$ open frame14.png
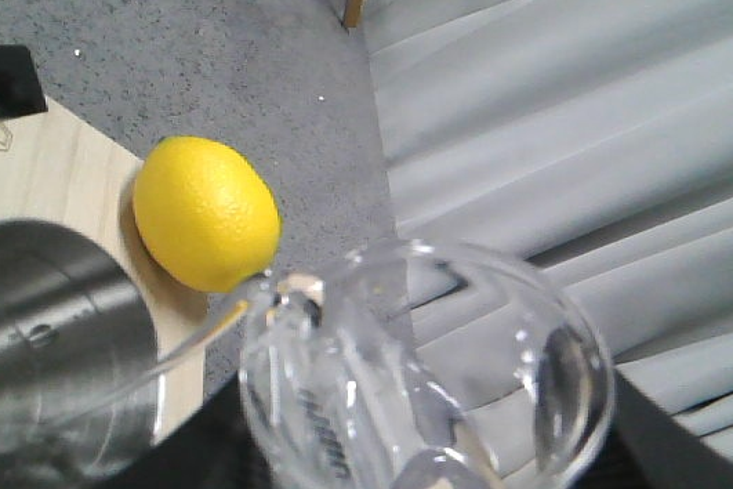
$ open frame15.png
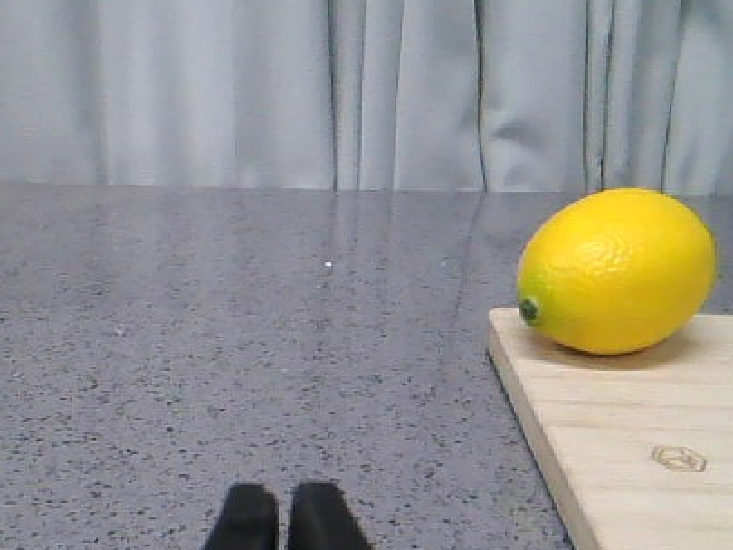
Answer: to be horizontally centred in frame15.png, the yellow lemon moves left.
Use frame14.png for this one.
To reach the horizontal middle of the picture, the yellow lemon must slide right.
